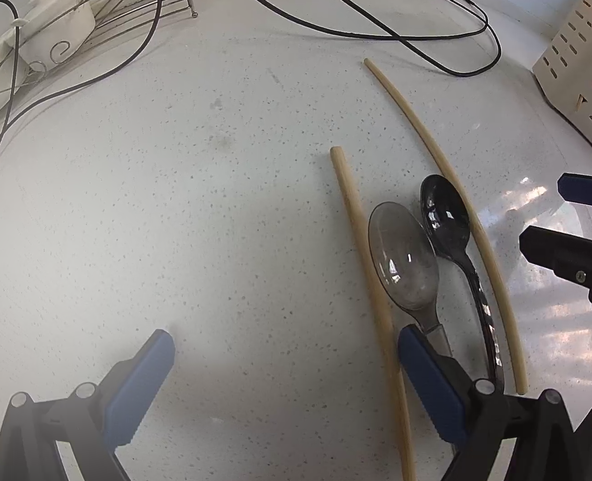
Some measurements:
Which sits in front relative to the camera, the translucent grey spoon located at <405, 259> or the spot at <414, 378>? The spot at <414, 378>.
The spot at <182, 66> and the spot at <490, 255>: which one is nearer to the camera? The spot at <490, 255>.
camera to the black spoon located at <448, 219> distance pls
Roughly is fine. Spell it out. One hundred twenty-two millimetres.
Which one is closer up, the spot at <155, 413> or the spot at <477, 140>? The spot at <155, 413>.
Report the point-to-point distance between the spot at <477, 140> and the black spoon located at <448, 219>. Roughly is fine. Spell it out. Eighty-six millimetres.
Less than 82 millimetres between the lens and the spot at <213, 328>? Nope.
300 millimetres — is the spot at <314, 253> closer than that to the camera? Yep.
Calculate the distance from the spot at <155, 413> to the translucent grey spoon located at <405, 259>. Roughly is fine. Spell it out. One hundred thirty-five millimetres.
